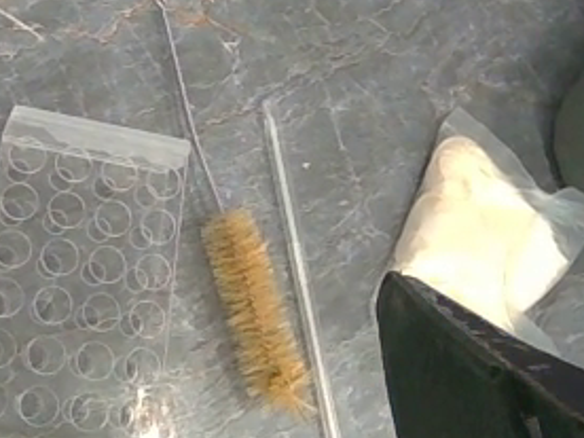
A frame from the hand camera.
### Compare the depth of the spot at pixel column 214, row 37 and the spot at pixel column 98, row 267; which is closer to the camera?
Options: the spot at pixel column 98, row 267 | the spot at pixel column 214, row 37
the spot at pixel column 98, row 267

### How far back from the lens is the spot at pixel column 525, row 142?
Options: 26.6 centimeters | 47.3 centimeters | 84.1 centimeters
47.3 centimeters

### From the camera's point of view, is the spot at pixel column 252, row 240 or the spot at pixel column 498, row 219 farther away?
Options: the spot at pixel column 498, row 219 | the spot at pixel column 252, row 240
the spot at pixel column 498, row 219

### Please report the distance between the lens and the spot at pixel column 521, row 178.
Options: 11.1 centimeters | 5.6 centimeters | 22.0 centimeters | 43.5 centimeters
43.5 centimeters

